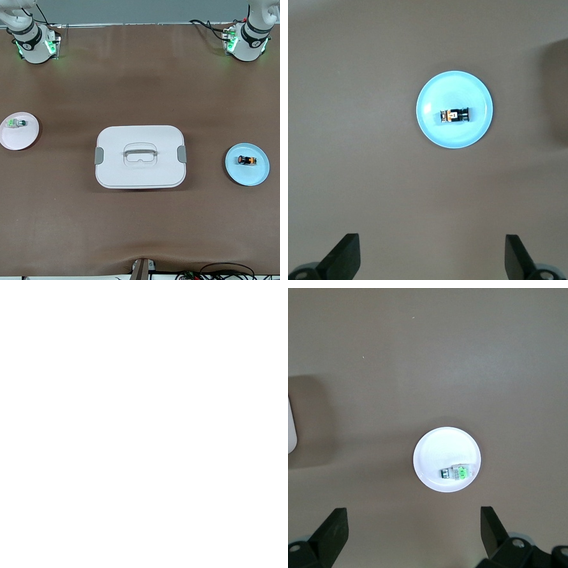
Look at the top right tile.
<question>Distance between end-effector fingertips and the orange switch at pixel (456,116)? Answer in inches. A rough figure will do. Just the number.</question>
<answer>18</answer>
